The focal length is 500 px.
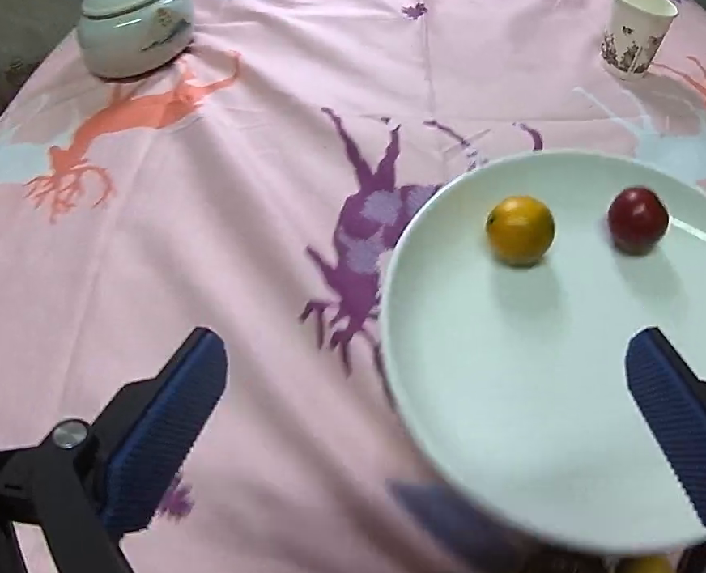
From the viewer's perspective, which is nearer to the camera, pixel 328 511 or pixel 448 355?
pixel 328 511

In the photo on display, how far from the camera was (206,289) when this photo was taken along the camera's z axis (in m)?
0.298

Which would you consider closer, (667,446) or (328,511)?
(667,446)

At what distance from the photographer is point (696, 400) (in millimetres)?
75

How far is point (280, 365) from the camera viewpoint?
0.868ft

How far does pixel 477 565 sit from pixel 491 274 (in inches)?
6.47

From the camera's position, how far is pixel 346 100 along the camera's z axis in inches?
15.75

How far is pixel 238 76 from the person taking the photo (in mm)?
435

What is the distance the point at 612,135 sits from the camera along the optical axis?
35.6cm

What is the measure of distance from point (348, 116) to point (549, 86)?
19.1cm

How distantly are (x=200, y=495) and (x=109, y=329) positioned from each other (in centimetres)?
11.8

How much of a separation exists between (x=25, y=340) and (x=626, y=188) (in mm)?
416

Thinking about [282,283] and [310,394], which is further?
[282,283]

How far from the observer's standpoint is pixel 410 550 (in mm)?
206

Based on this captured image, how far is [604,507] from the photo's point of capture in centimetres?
20.0

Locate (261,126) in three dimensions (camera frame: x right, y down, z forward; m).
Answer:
(-0.077, -0.127, 0.388)

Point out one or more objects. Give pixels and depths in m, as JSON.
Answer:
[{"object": "paper cup", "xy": [637, 30], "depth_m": 0.359}, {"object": "white lidded jar", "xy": [135, 24], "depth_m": 0.412}, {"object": "red plum", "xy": [637, 220], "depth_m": 0.263}, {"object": "white plate", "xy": [587, 405], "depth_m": 0.235}]

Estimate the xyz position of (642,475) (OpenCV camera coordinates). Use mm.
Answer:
(138, 103, 208)
